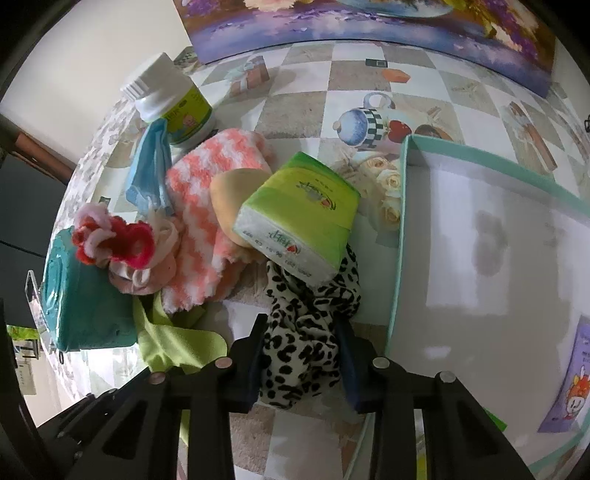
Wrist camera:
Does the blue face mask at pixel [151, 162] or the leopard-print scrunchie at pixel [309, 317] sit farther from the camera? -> The blue face mask.
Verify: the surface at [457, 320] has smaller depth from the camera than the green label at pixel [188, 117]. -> Yes.
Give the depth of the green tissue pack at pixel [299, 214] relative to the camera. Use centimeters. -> 9cm.
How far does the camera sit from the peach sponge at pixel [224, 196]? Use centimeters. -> 11cm.
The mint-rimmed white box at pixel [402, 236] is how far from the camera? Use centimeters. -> 10cm.
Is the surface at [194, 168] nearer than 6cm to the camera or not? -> No.
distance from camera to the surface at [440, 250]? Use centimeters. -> 12cm.
